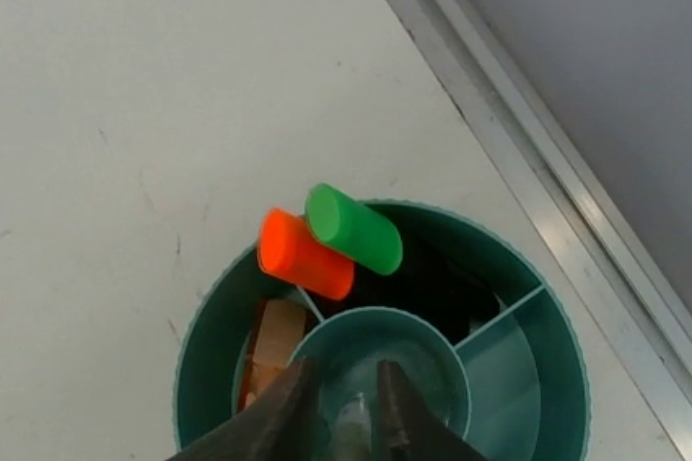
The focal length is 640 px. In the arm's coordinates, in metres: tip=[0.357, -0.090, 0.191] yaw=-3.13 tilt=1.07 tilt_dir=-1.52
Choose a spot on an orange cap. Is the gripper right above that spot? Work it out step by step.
Orange cap: at (293, 256)
Where the gripper would land: (382, 401)
Error right in the picture ~ -0.024 m
Error up in the picture ~ 0.044 m
Picture right, in the arm's axes = (cos(yaw), sin(yaw)) = (cos(-3.13), sin(-3.13)) = (-1.000, -0.012)
Picture up, in the arm's axes = (-sin(yaw), cos(yaw)) = (0.012, -1.000)
Move = error right * picture right + error up * picture up = -0.024 * (-1.000, -0.012) + 0.044 * (0.012, -1.000) = (0.025, -0.044) m
Target = tip + move = (0.357, -0.090) + (0.025, -0.044) = (0.382, -0.134) m
Length of the move = sqrt(0.025**2 + (-0.044)**2) = 0.051 m
Lined up (within 0.02 m)? 0.051 >= 0.02, so no
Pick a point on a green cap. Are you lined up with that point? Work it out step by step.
Green cap: at (344, 223)
Where the gripper would land: (382, 401)
Error right in the picture ~ -0.007 m
Error up in the picture ~ 0.054 m
Picture right, in the arm's axes = (cos(yaw), sin(yaw)) = (cos(-3.13), sin(-3.13)) = (-1.000, -0.012)
Picture up, in the arm's axes = (-sin(yaw), cos(yaw)) = (0.012, -1.000)
Move = error right * picture right + error up * picture up = -0.007 * (-1.000, -0.012) + 0.054 * (0.012, -1.000) = (0.008, -0.054) m
Target = tip + move = (0.357, -0.090) + (0.008, -0.054) = (0.365, -0.144) m
Length of the move = sqrt(0.008**2 + (-0.054)**2) = 0.055 m
Lined up (within 0.02 m)? 0.055 >= 0.02, so no
